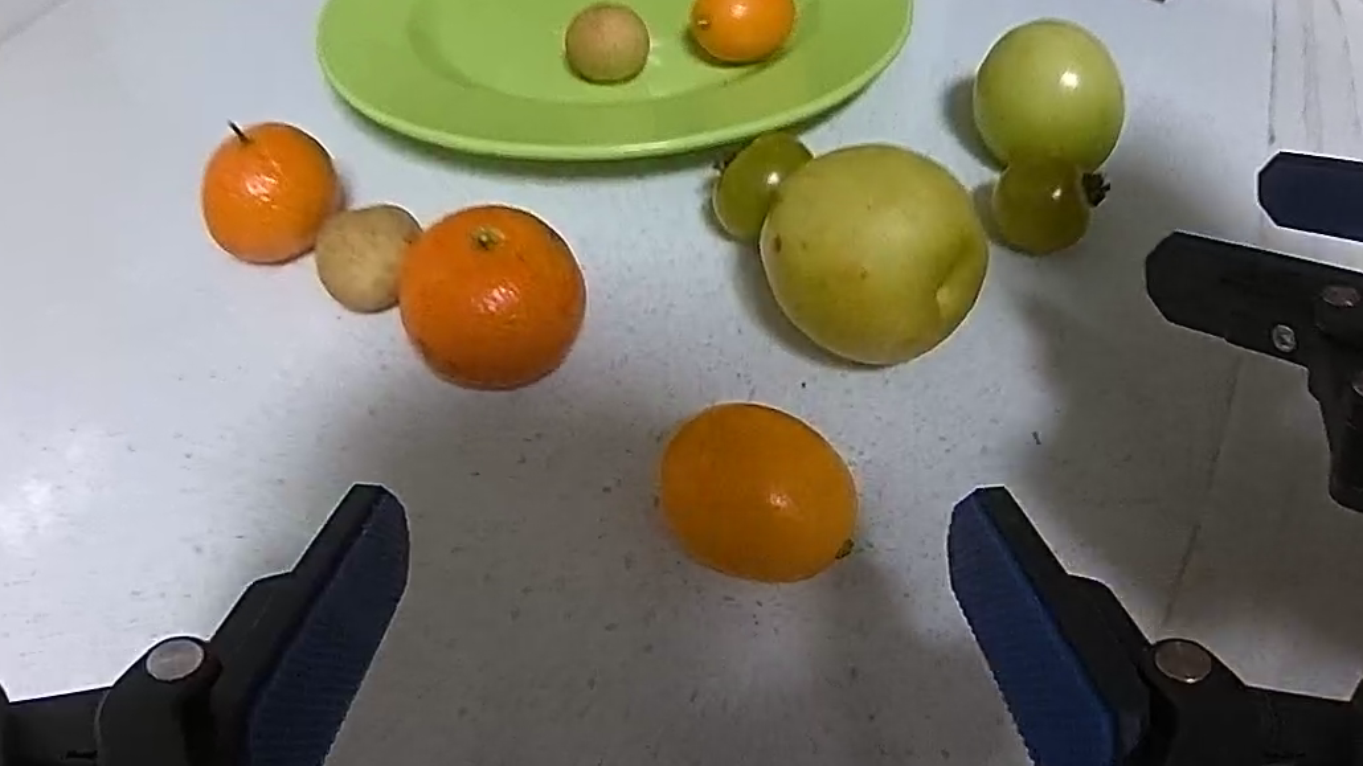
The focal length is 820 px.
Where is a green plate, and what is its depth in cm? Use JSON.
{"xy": [439, 35], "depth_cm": 28.6}
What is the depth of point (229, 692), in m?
0.065
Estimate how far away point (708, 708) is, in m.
0.137
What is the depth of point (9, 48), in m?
0.333
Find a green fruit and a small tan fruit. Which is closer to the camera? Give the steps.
Green fruit: at (1051, 94), depth ≈ 21.2 cm
Small tan fruit: at (359, 249), depth ≈ 18.8 cm
Comparison: 18.8 < 21.2
Answer: small tan fruit
